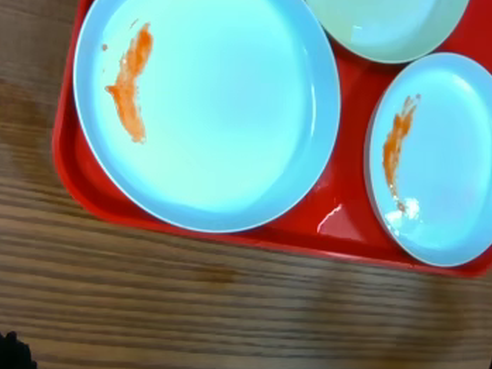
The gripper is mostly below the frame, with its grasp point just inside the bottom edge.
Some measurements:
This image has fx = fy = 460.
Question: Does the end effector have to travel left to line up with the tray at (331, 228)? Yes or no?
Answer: no

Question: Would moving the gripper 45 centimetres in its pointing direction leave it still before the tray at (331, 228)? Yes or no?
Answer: no

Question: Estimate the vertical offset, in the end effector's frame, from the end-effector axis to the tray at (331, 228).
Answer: 10.6 centimetres down

